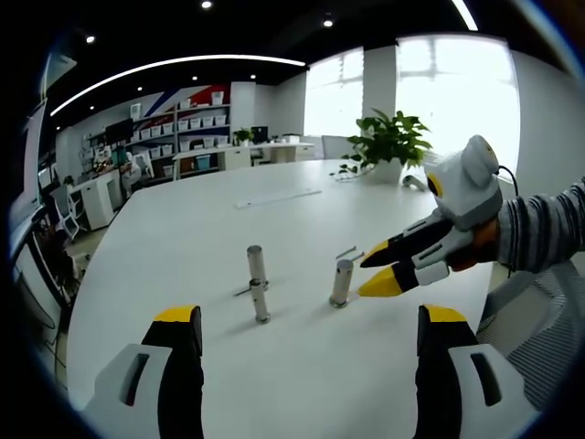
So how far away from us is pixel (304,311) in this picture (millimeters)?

approx. 224 mm

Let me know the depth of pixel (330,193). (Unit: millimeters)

approx. 650 mm

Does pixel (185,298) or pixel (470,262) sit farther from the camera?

pixel (185,298)

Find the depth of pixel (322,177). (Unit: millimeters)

approx. 862 mm

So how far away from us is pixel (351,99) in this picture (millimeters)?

approx. 3005 mm

